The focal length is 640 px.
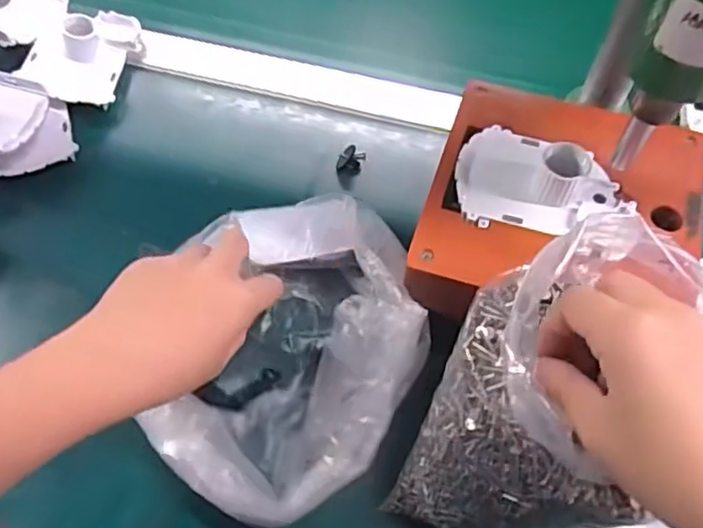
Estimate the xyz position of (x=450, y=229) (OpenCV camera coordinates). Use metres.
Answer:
(0.055, -0.019, 0.356)

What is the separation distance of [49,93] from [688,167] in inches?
16.89

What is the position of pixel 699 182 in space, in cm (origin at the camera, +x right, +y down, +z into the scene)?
(20.0, -4.7, 36.9)

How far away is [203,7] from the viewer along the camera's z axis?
2247 millimetres

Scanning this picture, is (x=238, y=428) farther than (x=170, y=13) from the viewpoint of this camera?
No

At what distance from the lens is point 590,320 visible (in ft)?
0.809

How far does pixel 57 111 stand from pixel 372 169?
232mm

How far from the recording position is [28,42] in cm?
49.8

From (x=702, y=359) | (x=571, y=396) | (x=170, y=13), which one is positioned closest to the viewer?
(x=702, y=359)

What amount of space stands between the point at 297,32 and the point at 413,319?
2.200 m

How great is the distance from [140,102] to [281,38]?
202.3cm

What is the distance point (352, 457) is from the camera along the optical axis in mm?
329

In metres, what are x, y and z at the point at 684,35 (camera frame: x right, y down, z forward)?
(0.128, -0.088, 0.246)

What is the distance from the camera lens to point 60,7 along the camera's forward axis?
50.9cm

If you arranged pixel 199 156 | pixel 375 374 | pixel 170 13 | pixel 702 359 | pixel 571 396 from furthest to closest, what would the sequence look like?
pixel 170 13 → pixel 199 156 → pixel 375 374 → pixel 571 396 → pixel 702 359

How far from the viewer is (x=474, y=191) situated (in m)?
0.365

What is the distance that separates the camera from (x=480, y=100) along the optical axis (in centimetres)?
40.1

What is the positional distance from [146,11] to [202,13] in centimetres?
19.6

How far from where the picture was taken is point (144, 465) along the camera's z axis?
1.137 feet

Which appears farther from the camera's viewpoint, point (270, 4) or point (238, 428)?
point (270, 4)

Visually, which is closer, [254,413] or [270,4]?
[254,413]

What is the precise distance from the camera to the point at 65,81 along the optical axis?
1.569ft

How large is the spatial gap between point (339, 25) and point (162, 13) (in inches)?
24.21
